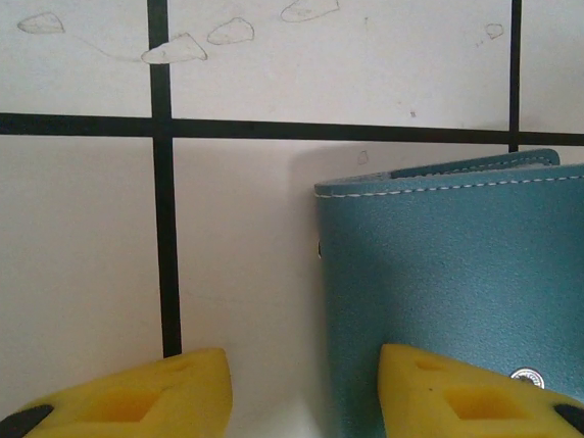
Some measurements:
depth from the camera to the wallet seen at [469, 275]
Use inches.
Approx. 3.6 in
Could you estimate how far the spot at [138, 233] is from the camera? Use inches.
Approx. 3.3 in
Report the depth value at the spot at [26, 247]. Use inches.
Approx. 3.0 in
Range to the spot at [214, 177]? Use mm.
Approx. 88 mm
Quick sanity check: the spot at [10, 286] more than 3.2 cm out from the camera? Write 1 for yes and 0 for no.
1
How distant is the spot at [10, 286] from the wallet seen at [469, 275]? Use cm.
Approx. 9.5 cm
